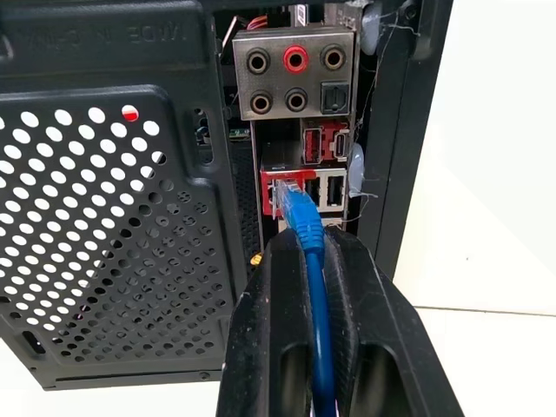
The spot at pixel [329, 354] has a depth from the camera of 3 inches.
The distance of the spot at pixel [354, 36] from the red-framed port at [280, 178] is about 2 inches.
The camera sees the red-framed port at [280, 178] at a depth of 5 inches.
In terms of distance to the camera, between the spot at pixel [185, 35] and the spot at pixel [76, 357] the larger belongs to the spot at pixel [76, 357].
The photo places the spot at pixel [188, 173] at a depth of 5 inches.
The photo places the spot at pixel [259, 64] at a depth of 4 inches.
